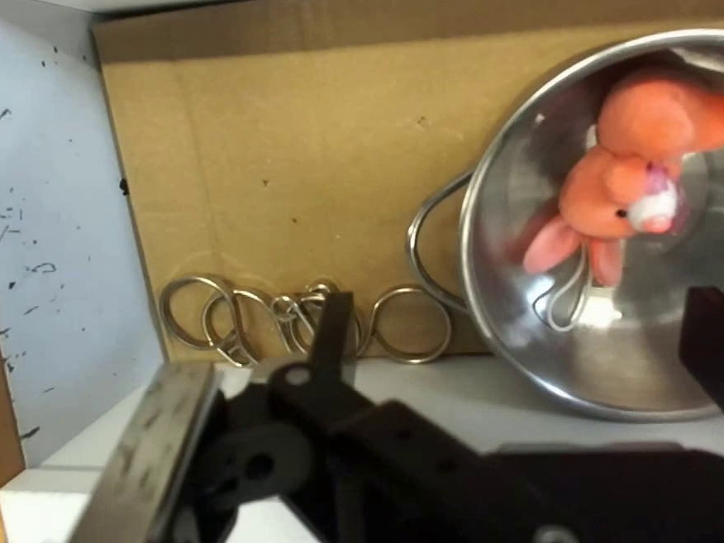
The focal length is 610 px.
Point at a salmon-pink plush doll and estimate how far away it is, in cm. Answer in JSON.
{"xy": [666, 118], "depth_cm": 17.8}
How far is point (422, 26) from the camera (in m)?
0.219
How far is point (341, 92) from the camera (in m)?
0.229
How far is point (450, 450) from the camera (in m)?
0.086
